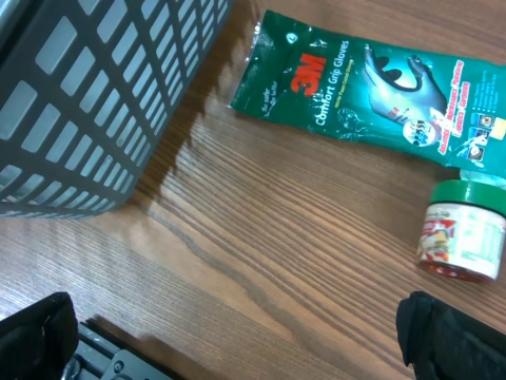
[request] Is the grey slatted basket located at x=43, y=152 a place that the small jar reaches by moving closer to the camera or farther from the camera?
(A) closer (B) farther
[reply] A
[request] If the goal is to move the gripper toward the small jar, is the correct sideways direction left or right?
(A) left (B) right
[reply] B
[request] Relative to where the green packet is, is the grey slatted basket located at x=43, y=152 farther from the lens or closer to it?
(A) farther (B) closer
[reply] B
